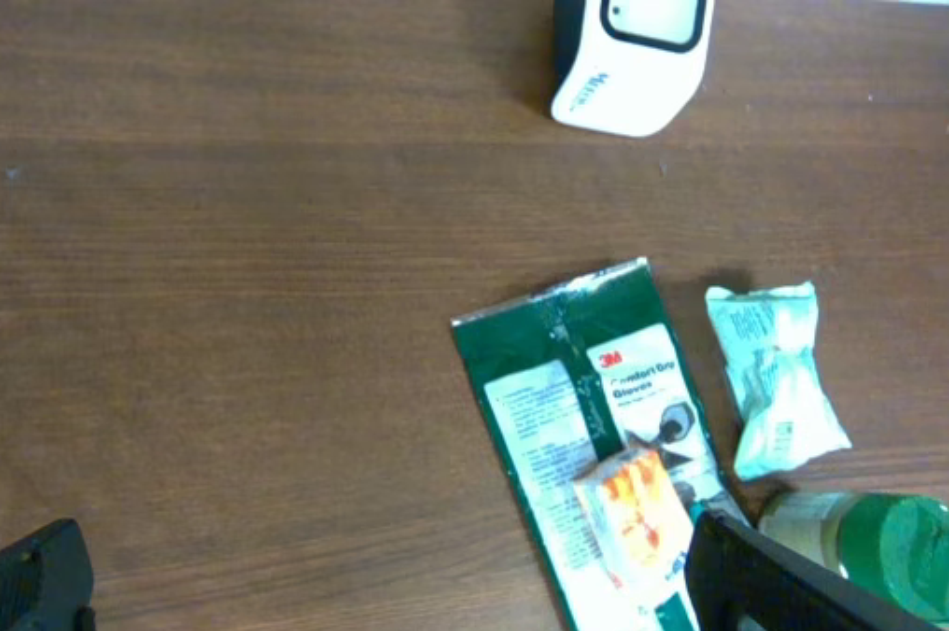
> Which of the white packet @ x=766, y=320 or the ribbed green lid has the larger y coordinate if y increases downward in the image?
the ribbed green lid
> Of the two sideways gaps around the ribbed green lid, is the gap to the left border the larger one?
yes
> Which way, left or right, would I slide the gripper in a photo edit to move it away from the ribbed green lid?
left
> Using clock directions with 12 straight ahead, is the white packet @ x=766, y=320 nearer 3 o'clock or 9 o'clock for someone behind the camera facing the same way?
3 o'clock
